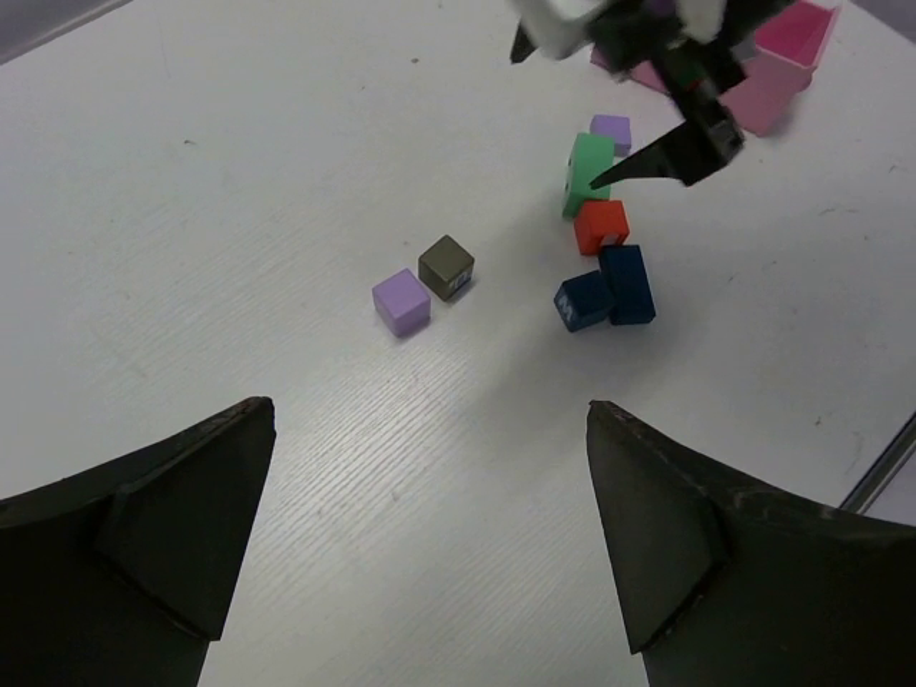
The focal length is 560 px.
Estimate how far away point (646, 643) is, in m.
0.10
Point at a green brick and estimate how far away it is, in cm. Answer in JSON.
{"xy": [593, 150], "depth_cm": 43.3}
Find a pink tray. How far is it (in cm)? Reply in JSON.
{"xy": [790, 43], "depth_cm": 47.7}
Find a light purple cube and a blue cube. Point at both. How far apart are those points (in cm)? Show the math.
Light purple cube: pixel (402, 299), depth: about 38.0 cm
Blue cube: pixel (583, 301), depth: about 38.8 cm
Difference in the image plane: about 12.4 cm
Depth difference = 38.8 - 38.0 = 0.8 cm
Straight-line distance = sqrt(difference in the image plane^2 + depth difference^2) = sqrt(12.4^2 + 0.8^2) = 12.4 cm
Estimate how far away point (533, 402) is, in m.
0.39
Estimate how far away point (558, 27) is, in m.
0.16
